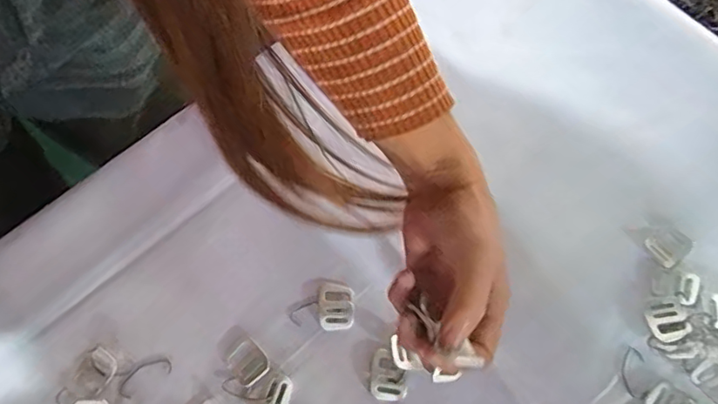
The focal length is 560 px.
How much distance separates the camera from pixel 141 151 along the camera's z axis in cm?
46.6

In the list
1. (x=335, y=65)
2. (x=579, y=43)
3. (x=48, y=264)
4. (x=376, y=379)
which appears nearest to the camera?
(x=335, y=65)

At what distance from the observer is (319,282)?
417mm

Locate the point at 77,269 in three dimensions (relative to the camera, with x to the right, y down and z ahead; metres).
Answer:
(-0.218, 0.052, 0.434)

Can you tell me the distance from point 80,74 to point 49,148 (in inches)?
7.60

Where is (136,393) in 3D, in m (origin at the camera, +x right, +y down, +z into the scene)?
(-0.156, 0.135, 0.392)

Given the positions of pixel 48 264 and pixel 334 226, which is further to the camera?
pixel 48 264

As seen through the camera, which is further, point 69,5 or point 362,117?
point 69,5

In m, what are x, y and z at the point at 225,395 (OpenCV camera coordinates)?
(-0.093, 0.135, 0.389)

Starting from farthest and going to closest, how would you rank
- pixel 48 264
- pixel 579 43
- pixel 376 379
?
pixel 579 43 > pixel 48 264 > pixel 376 379

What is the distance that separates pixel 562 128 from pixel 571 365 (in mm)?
190

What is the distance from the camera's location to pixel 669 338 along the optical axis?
39.3 cm

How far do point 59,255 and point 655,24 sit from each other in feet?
1.769

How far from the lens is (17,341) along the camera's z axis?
1.331ft

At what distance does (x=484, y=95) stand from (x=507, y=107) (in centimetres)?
2.2

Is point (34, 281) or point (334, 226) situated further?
point (34, 281)

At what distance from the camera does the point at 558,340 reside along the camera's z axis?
1.309ft

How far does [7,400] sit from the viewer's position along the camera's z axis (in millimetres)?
392

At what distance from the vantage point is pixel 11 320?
412 mm

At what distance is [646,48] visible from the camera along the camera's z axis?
19.23 inches

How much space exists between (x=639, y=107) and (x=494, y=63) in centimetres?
12.5

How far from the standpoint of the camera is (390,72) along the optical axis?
30.8 cm

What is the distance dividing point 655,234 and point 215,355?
341mm
